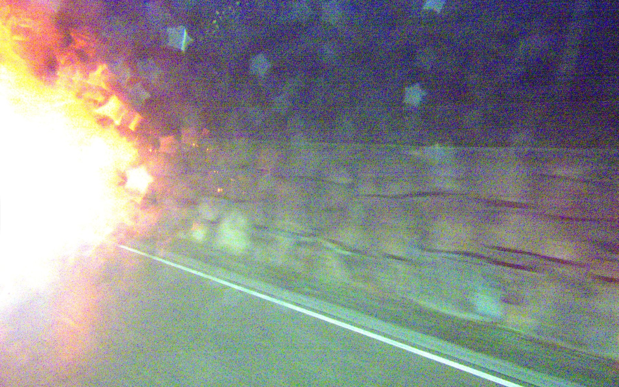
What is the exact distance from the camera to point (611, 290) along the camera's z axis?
384 centimetres

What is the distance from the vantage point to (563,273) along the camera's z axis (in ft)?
13.6

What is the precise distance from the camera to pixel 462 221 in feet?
15.9

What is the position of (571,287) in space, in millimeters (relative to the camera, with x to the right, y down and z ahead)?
(3291, 1033, 4021)

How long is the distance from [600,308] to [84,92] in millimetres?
22162

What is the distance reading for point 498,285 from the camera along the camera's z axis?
4536 mm

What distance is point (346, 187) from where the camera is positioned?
600 cm

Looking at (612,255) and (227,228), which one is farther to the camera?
(227,228)

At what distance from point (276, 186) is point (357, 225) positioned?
2.07 m

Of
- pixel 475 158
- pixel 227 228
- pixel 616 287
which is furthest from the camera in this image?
pixel 227 228

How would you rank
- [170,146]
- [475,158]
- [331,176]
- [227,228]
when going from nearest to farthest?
[475,158] < [331,176] < [227,228] < [170,146]

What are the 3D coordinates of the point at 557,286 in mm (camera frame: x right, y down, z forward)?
(3184, 1049, 4105)

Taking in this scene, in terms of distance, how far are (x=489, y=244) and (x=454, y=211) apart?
2.20 ft

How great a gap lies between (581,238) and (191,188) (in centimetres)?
751

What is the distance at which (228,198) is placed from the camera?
7.29 metres

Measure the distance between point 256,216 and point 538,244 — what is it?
4.92m

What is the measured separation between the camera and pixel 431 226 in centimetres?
503

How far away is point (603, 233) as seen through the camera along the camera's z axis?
4.01 meters

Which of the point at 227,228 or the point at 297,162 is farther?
the point at 227,228

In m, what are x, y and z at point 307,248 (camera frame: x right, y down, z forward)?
(-0.07, 0.85, 6.09)

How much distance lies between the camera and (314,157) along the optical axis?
6.31m

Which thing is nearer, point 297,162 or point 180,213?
point 297,162

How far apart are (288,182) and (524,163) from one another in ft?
13.3
